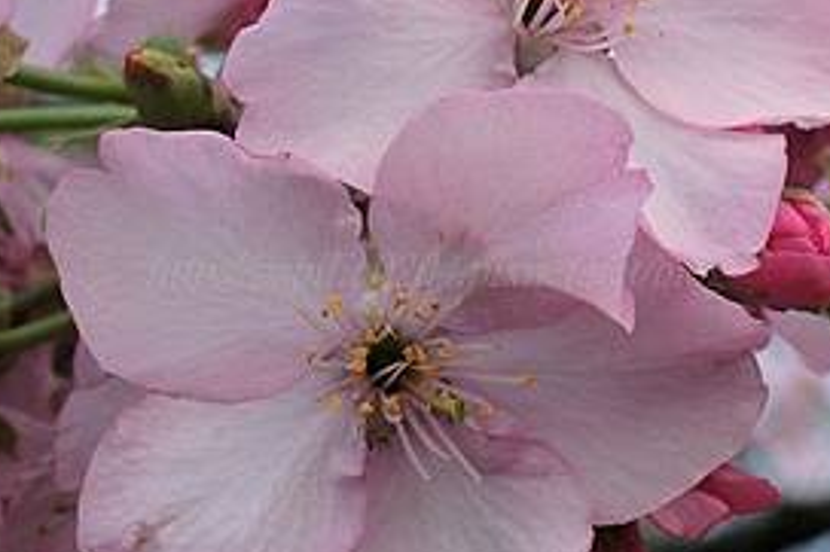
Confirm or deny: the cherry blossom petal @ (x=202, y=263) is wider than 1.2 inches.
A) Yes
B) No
B
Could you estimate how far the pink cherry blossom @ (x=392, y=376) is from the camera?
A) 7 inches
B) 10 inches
A
